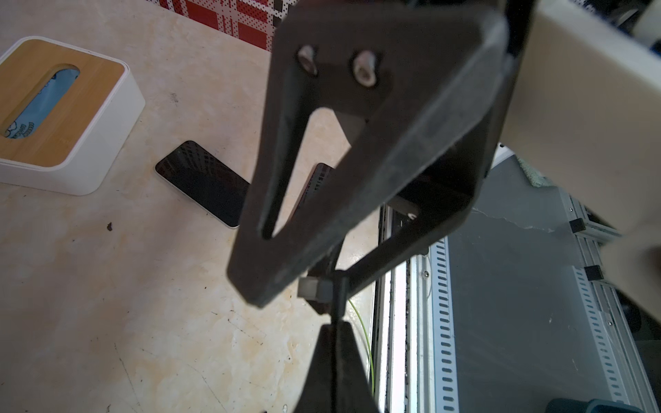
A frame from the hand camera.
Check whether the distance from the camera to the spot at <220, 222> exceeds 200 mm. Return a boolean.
true
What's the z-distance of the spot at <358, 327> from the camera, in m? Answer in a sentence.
In camera coordinates, the spot at <358, 327> has a depth of 0.345 m.
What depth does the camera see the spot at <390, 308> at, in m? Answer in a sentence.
Looking through the camera, the spot at <390, 308> is about 0.372 m away.
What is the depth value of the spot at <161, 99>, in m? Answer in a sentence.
From the lens, the spot at <161, 99> is about 0.395 m away.
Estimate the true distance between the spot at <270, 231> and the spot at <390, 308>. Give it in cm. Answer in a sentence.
In the real scene, the spot at <270, 231> and the spot at <390, 308> are separated by 35.4 cm, point to point.
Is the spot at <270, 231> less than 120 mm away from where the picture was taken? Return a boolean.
true
